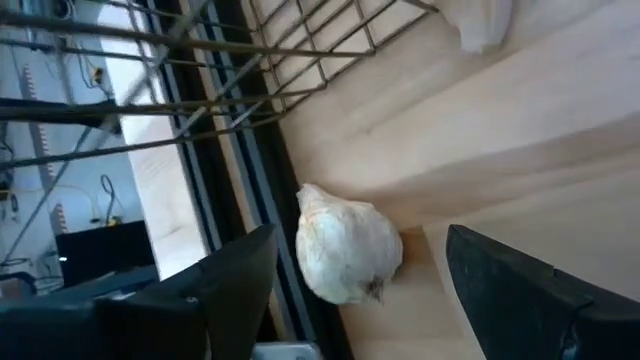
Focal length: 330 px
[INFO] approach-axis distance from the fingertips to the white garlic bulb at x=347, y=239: 0.2 in
